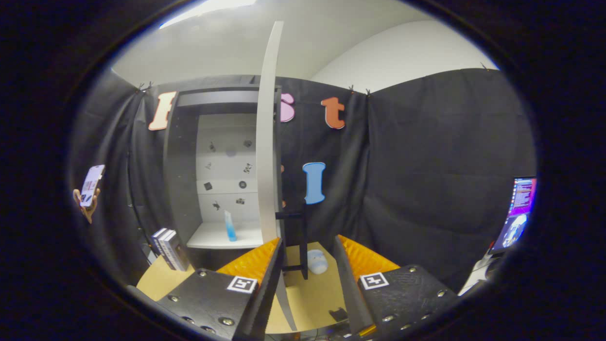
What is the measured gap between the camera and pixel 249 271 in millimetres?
81

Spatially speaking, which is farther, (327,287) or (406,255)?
(406,255)

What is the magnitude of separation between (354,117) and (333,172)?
531 millimetres

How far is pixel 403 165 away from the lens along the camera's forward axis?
2.955 feet

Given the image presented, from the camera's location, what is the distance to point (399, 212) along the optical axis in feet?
2.903

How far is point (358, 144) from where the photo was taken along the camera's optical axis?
3.768 feet

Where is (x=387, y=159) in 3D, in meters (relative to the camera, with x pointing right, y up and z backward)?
(0.598, 0.098, -1.017)

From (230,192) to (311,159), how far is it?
59.4cm

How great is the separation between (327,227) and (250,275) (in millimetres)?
1175

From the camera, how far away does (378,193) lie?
106.4 cm

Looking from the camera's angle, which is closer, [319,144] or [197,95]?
[197,95]

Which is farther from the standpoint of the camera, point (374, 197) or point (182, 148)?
point (374, 197)

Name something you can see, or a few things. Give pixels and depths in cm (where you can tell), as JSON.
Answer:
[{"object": "white shelf", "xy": [207, 240], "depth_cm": 45.8}, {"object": "tan table", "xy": [309, 296]}, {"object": "lit screen", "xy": [519, 213]}, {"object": "phone", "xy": [91, 184]}, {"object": "grey cabinet", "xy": [180, 189], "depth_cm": 45.1}, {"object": "black bar handle", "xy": [304, 238]}]

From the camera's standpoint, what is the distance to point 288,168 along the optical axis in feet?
3.433

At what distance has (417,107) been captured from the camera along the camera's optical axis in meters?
0.767

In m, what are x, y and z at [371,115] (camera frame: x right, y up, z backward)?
(0.557, 0.530, -1.163)

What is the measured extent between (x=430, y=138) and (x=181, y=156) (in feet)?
4.115

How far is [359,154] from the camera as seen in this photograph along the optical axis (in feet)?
3.830
